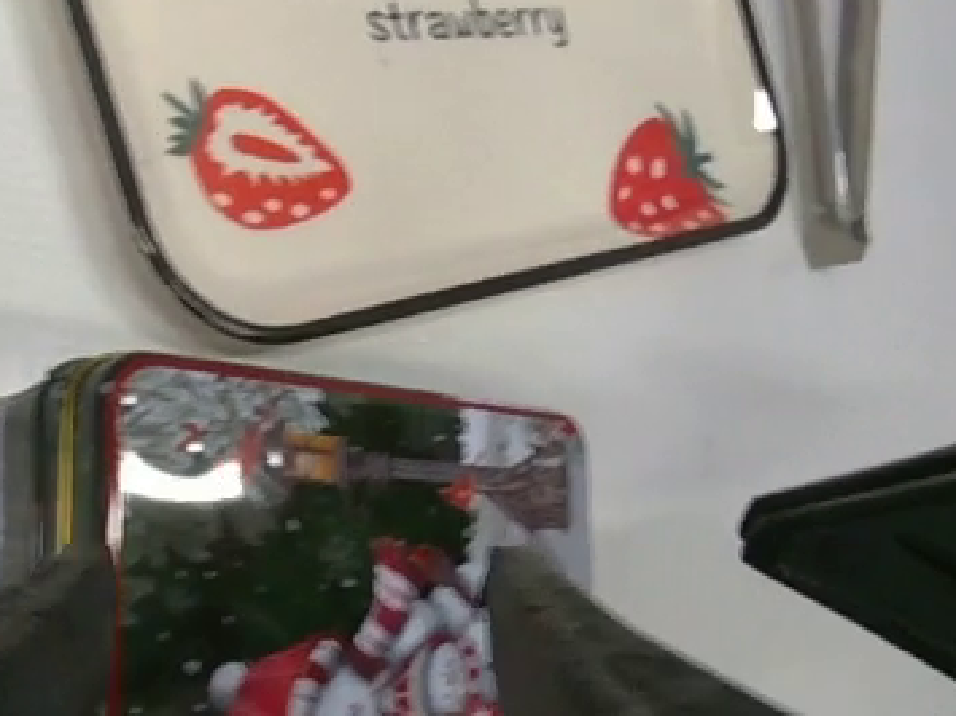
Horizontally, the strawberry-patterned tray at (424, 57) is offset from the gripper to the right.
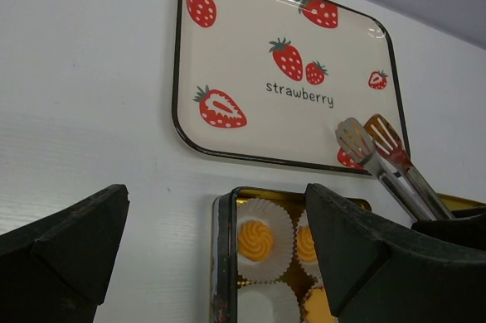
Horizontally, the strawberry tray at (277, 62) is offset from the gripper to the right.
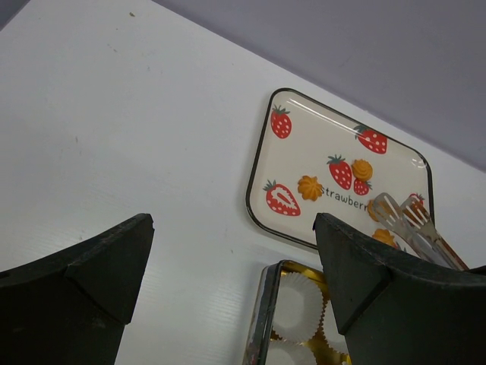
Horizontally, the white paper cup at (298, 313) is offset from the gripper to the right.
